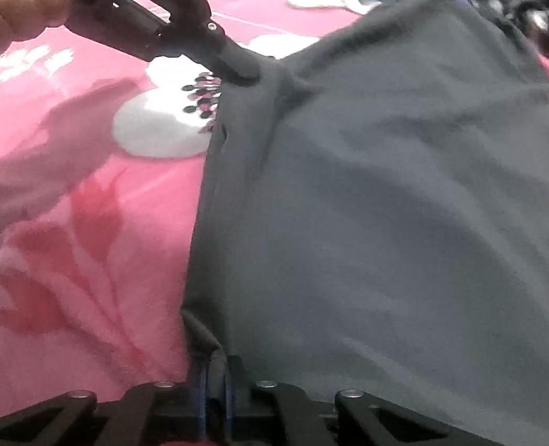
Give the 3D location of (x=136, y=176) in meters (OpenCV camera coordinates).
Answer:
(-0.093, -0.033, 0.255)

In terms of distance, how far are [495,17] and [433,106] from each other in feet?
0.800

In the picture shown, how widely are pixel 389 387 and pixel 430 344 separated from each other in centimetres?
3.1

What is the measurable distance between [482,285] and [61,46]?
0.491 metres

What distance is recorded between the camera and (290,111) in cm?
27.2

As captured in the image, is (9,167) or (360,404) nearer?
(360,404)

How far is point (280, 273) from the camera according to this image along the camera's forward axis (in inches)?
7.55

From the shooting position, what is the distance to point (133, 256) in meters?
0.213

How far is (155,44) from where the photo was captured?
23.8cm

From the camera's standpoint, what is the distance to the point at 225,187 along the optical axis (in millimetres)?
218

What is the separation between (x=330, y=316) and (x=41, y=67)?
1.348 feet

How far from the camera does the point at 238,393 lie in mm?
93

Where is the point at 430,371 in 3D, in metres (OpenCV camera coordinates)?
(0.075, 0.065, 0.163)

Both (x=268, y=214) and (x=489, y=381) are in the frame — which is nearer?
(x=489, y=381)

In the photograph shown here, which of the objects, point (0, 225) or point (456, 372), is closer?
point (456, 372)

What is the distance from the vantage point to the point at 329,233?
209 millimetres

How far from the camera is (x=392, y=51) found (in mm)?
334

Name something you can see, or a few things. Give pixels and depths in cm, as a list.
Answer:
- dark grey garment (402, 238): 20.8 cm
- pink flowered bedspread (71, 238): 22.3 cm
